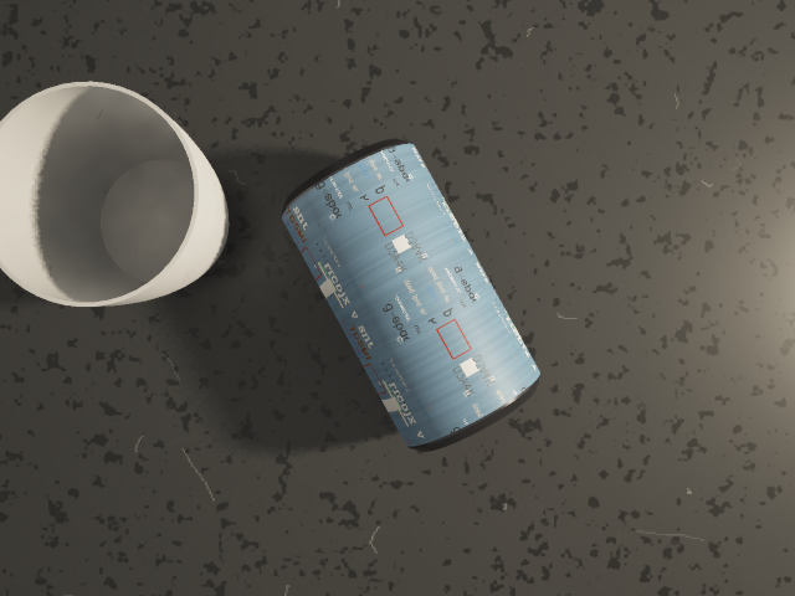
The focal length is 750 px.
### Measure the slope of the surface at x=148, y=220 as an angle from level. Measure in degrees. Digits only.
0

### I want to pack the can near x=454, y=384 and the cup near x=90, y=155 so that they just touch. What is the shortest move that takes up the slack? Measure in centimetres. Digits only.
2.4

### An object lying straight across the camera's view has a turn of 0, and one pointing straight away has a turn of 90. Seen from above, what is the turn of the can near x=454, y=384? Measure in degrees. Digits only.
61

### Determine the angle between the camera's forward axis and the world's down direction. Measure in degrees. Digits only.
1

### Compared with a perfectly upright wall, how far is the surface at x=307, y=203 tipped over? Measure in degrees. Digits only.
55

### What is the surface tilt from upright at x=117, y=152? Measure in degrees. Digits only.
10

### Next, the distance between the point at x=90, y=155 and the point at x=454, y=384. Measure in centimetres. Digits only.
18.8

